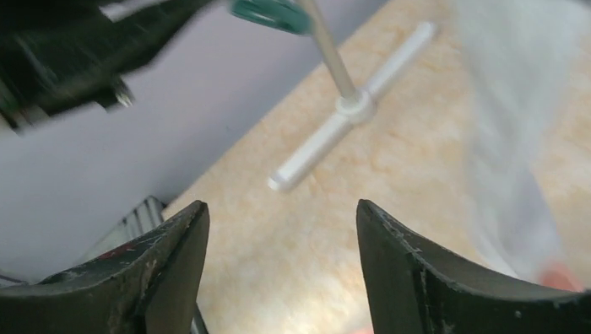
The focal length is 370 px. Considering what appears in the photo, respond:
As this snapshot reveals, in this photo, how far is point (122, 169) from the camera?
685 millimetres

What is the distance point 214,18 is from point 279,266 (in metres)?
0.416

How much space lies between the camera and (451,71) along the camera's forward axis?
1.796 feet

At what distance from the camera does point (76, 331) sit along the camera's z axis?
5.6 centimetres

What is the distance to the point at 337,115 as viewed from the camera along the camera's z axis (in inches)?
23.02

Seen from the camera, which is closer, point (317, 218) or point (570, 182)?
point (570, 182)

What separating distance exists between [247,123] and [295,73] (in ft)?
0.469

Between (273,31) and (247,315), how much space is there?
48.6 centimetres

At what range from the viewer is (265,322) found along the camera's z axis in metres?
0.488

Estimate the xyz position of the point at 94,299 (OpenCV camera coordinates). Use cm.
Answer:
(-3.3, 2.2, 6.0)

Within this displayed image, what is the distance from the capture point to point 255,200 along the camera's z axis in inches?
23.96

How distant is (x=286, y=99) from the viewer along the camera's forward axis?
2.295 ft

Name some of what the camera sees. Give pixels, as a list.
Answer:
- sock (509,121)

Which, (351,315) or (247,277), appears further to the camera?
(247,277)

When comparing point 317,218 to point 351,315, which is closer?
point 351,315

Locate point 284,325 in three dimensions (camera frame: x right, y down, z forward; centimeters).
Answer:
(-1.5, 20.4, 47.5)

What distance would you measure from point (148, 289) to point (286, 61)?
679 millimetres

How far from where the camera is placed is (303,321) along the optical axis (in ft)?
1.522
